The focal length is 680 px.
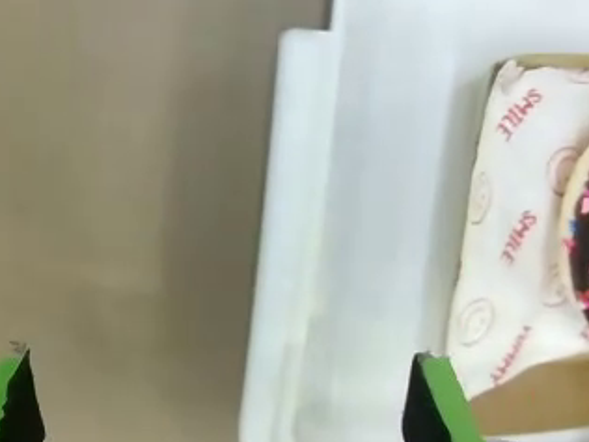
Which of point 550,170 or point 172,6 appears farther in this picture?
point 550,170

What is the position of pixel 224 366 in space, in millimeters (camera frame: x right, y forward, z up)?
(-26, 257, -56)

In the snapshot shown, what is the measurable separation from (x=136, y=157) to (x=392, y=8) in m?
0.101

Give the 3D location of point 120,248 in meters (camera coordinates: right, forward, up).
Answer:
(-0.063, 0.239, -0.010)

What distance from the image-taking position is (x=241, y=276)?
24.6 cm

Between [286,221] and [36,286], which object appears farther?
[36,286]

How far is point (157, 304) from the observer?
247 mm

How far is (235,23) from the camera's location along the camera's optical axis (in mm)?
218

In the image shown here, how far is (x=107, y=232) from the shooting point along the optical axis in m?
0.236

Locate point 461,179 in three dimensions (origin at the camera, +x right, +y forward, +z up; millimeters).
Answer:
(59, 234, 14)

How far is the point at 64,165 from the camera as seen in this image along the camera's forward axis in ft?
0.747

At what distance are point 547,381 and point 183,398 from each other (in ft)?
0.476

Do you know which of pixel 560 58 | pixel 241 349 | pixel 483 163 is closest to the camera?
pixel 560 58

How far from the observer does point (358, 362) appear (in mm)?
251

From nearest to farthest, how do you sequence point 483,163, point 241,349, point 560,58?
1. point 560,58
2. point 483,163
3. point 241,349

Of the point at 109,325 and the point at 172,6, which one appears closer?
the point at 172,6

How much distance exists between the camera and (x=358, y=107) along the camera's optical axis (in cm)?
22.2

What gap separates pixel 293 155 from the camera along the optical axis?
20.7 centimetres

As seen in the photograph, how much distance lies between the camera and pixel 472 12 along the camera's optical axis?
8.57 inches

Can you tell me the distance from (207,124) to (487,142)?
0.316 ft

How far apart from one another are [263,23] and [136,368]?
0.138 m

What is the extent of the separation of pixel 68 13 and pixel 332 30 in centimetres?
8.9
